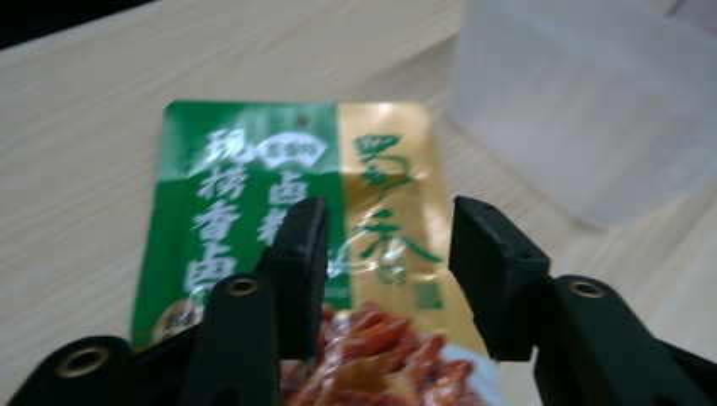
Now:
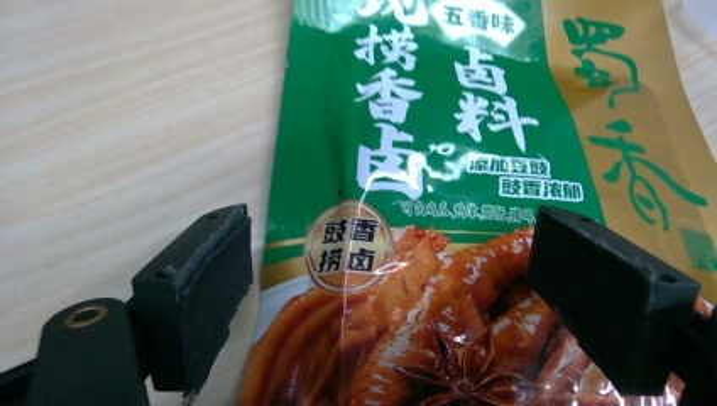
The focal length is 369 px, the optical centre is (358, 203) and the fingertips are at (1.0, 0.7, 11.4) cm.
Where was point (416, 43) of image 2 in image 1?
[247, 174]
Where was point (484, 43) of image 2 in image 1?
[295, 166]
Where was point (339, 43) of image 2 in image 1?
[188, 186]
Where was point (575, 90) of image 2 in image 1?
[356, 190]
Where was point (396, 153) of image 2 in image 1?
[214, 262]
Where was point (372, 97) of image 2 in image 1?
[203, 224]
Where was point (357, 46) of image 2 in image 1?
[200, 187]
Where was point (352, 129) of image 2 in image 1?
[186, 250]
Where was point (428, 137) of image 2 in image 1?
[240, 246]
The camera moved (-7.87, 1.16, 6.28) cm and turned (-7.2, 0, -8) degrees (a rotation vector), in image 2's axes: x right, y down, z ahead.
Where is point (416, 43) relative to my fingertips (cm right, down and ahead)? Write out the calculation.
Match in image 1: (247, 174)
Lens distortion: small
With the camera's turn undone = (247, 174) rotated by (7.2, 0, 8) degrees = (253, 111)
Parallax in x = 253 - 416 = -163 px
Pixels from centre = 253 - 358 = -105 px
Depth = (focal length * move right - pixels from centre * move ahead) / parallax = (369 * (-7.87) - (-105) * 6.28) / (-163) = (-2904.03 - (-659.4)) / (-163) = -2244.63 / (-163) = 13.8 cm
Right of the camera = (x - centre x) * depth / focal length = (416 - 358) * 13.8 / 369 = 2.2 cm
Down from the camera = (y - centre y) * depth / focal length = (43 - 203) * 13.8 / 369 = -6.0 cm
Offset = (right, down, depth) - fingertips = (2.2, -6.0, 13.8) - (1.0, 0.7, 11.4) = (1.2, -6.7, 2.4) cm
Would the fingertips close on that exact spot? no
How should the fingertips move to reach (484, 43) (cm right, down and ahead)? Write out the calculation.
Match in image 1: (295, 166)
Lens distortion: small
With the camera's turn undone = (295, 166) rotated by (7.2, 0, 8) degrees = (303, 110)
Parallax in x = 303 - 484 = -181 px
Pixels from centre = 303 - 358 = -55 px
Depth = (focal length * move right - pixels from centre * move ahead) / parallax = (369 * (-7.87) - (-55) * 6.28) / (-181) = (-2904.03 - (-345.4)) / (-181) = -2558.63 / (-181) = 14.1 cm
Right of the camera = (x - centre x) * depth / focal length = (484 - 358) * 14.1 / 369 = 4.8 cm
Down from the camera = (y - centre y) * depth / focal length = (43 - 203) * 14.1 / 369 = -6.1 cm
Offset = (right, down, depth) - fingertips = (4.8, -6.1, 14.1) - (1.0, 0.7, 11.4) = (3.8, -6.8, 2.7) cm
Would the fingertips close on that exact spot? no
